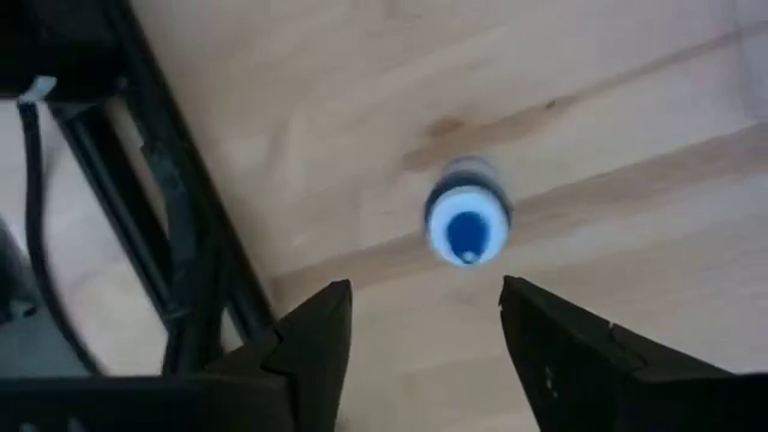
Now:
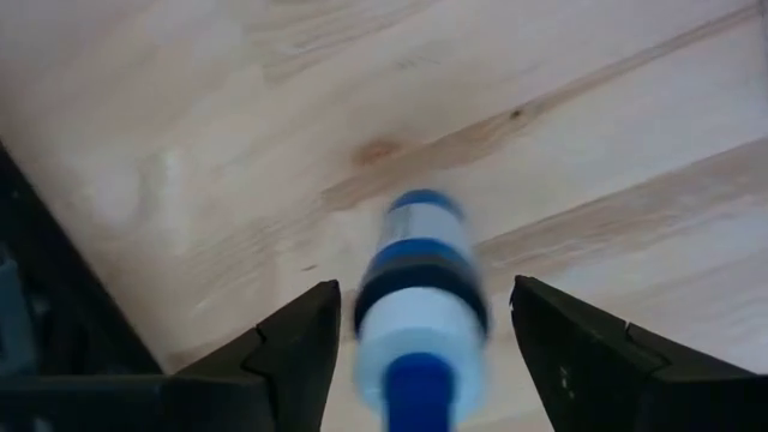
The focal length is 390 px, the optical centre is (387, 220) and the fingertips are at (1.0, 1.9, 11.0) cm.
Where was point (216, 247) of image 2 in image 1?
[318, 194]
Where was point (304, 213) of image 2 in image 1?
[385, 170]
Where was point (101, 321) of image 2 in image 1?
[228, 243]
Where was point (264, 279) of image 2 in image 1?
[352, 220]
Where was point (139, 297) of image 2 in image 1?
[255, 230]
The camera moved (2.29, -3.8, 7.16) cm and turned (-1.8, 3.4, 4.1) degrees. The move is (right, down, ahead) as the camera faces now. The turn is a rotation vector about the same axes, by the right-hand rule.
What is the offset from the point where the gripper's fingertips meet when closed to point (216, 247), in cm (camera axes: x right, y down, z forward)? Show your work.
In image 1: (318, 194)
Lens distortion: small
Corrected for the turn = (318, 194) rotated by (1.8, -3.4, -4.1) degrees = (292, 187)
Disparity in x = 292 - 216 = 76 px
Pixels from centre = 292 - 387 = -95 px
Depth = (focal length × move right - pixels from centre × move ahead) / disparity = (390 × 2.29 - (-95) × 7.16) / 76 = (893.1 - (-680.2)) / 76 = 1573.3 / 76 = 20.7 cm
Right of the camera = (x - centre x) × depth / focal length = (216 - 387) × 20.7 / 390 = -9.1 cm
Down from the camera = (y - centre y) × depth / focal length = (247 - 220) × 20.7 / 390 = 1.4 cm
From the fingertips = (right, down, depth) - fingertips = (-9.1, 1.4, 20.7) - (1.0, 1.9, 11.0) = (-10.1, -0.5, 9.7) cm
Is that point where the fingertips would close? no
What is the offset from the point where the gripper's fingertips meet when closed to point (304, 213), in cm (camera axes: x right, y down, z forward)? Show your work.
In image 1: (385, 170)
Lens distortion: small
Corrected for the turn = (385, 170) rotated by (1.8, -3.4, -4.1) degrees = (358, 158)
Disparity in y = 158 - 213 = -55 px
Pixels from centre = 158 - 220 = -62 px
Depth = (focal length × move down - pixels from centre × move ahead) / disparity = (390 × (-3.8) - (-62) × 7.16) / (-55) = (-1482 - (-443.92)) / (-55) = -1038.08 / (-55) = 18.9 cm
Right of the camera = (x - centre x) × depth / focal length = (304 - 387) × 18.9 / 390 = -4.0 cm
Down from the camera = (y - centre y) × depth / focal length = (213 - 220) × 18.9 / 390 = -0.3 cm
From the fingertips = (right, down, depth) - fingertips = (-4.0, -0.3, 18.9) - (1.0, 1.9, 11.0) = (-5.0, -2.2, 7.9) cm
Is that point where the fingertips would close? no
